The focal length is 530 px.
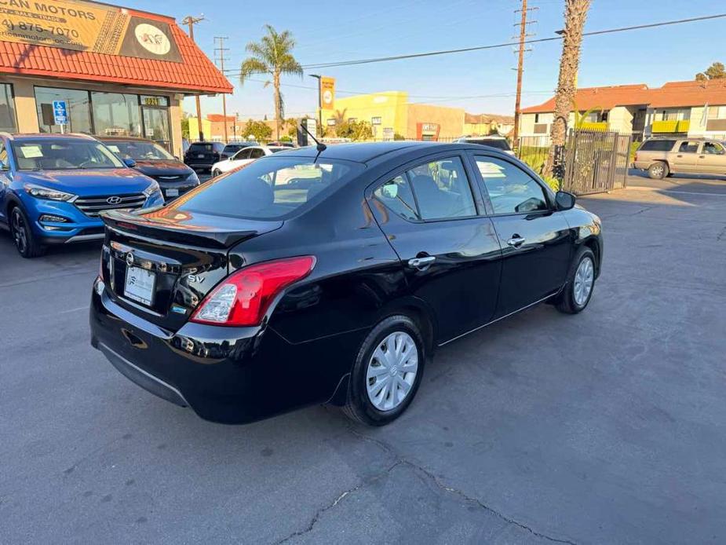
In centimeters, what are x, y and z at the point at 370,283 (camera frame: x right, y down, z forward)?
(4, 6, 288)

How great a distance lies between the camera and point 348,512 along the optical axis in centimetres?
248

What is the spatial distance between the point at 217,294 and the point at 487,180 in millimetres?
2350

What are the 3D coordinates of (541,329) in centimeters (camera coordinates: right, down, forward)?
(164, 52, 484)

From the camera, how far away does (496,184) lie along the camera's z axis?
4078 millimetres

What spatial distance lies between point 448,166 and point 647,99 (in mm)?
52896

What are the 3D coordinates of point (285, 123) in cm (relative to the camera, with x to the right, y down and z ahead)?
(-921, -1762, 6250)

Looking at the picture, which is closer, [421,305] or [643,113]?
[421,305]

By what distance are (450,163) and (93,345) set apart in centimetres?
261

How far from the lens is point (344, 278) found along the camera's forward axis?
2.74m

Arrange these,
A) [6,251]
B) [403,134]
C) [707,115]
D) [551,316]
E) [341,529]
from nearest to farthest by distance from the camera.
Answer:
1. [341,529]
2. [551,316]
3. [6,251]
4. [707,115]
5. [403,134]

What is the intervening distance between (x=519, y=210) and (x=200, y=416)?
2.88m

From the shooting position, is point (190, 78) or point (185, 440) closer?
point (185, 440)

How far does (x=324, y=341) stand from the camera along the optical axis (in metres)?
2.69

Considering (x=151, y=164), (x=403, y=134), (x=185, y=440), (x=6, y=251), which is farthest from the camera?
(x=403, y=134)

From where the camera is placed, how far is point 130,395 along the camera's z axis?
3529 mm

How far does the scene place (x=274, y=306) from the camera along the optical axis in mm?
2471

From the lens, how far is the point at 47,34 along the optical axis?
15.1 meters

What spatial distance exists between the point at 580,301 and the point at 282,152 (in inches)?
129

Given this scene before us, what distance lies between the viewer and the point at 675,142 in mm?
23328

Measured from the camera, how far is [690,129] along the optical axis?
45031 millimetres

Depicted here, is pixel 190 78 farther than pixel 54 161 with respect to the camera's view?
Yes

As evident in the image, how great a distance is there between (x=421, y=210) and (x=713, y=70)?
90.8 meters
